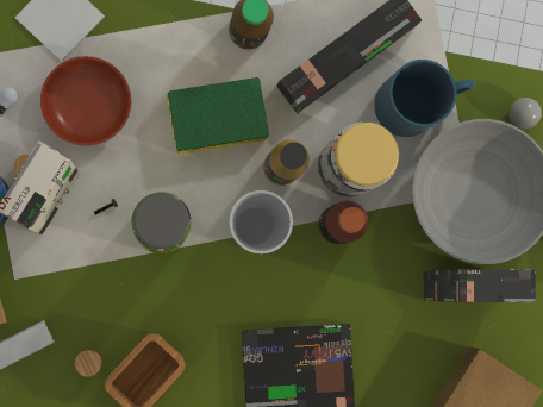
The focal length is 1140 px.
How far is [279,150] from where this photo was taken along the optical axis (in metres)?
1.331

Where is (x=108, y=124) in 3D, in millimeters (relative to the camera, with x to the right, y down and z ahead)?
(-201, -98, 1416)

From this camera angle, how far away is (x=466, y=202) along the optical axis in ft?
4.780

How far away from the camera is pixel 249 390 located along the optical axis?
1403 millimetres

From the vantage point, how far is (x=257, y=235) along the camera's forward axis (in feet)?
4.684

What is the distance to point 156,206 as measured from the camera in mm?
1298

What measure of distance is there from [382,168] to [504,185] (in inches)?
8.85

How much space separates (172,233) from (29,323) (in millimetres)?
238

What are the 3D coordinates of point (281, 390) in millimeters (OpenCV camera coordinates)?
(13, 231, 1407)

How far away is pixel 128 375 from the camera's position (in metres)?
1.401

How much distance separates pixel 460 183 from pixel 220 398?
0.406 m

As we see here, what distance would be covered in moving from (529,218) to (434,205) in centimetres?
12.0

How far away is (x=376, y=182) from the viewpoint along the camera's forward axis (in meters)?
1.314

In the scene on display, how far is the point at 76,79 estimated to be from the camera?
141.8 centimetres

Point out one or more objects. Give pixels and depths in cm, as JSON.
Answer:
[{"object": "cup", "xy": [261, 221], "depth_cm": 142.9}, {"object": "jar", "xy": [161, 223], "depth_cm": 129.7}, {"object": "bottle", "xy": [343, 223], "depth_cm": 133.1}]
